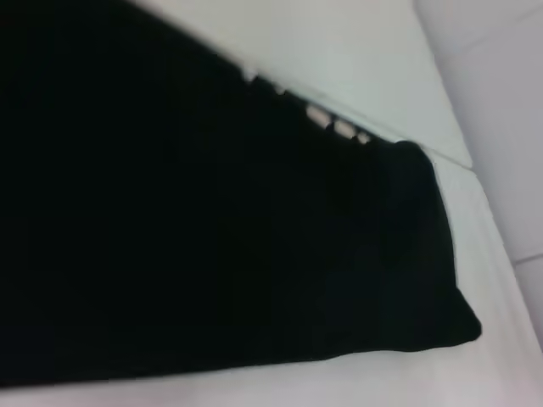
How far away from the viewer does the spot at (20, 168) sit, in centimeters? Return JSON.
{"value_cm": 23.5}
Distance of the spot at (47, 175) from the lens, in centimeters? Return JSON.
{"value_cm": 24.5}
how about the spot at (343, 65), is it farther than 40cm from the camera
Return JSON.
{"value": true}
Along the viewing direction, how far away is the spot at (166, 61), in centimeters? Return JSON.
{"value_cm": 35.0}
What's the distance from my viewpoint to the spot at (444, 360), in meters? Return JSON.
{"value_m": 0.518}
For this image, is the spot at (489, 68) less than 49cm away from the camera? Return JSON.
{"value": false}
